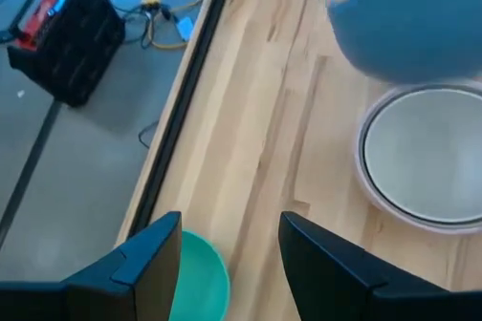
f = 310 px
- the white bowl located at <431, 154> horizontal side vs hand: right
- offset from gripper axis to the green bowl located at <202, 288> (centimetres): 0.8 to the left, 25.2 down
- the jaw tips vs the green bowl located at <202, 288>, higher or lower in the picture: higher
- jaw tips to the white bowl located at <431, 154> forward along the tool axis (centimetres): 27.3
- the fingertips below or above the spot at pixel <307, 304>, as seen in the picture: above
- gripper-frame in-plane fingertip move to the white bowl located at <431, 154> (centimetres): 27.8 to the right, 5.0 down
